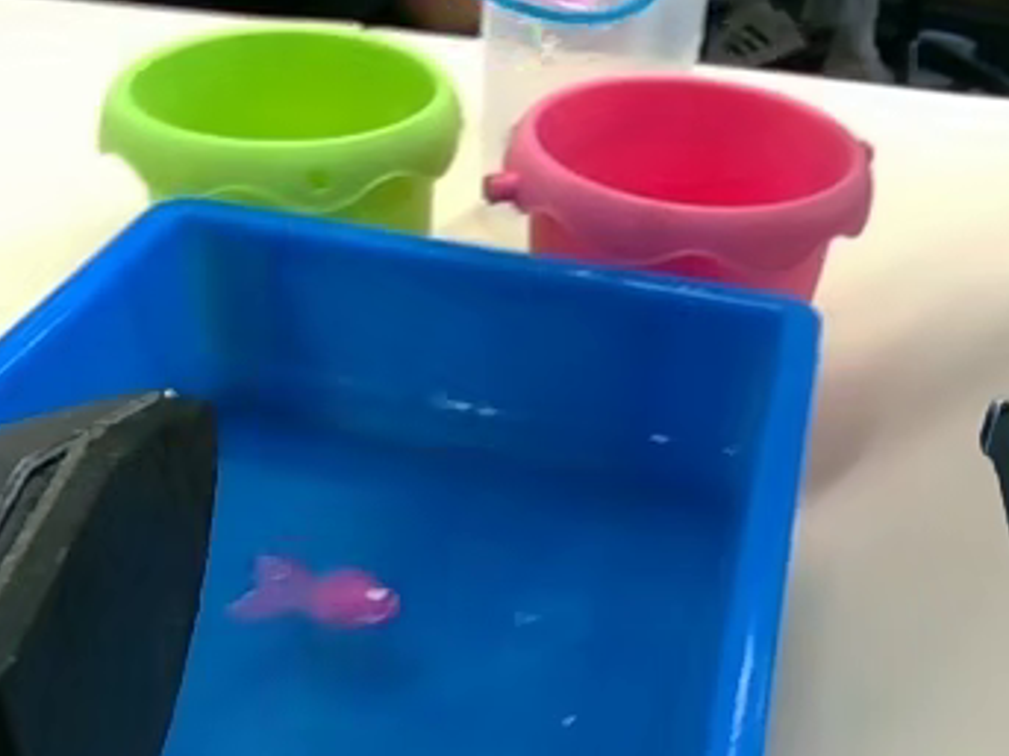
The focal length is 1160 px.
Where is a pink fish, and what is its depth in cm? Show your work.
Location: (342, 598)
Endpoints: (253, 587), (399, 601)
Size in the image = sqrt((399 - 253)**2 + (601 - 587)**2) = 147 px
Actual size ~ 4.0 cm
Depth = focal length * actual size / size in the image = 1160 * 4.0 / 147 = 31.6 cm
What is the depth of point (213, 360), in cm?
36.2
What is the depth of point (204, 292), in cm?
34.8
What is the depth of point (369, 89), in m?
0.42
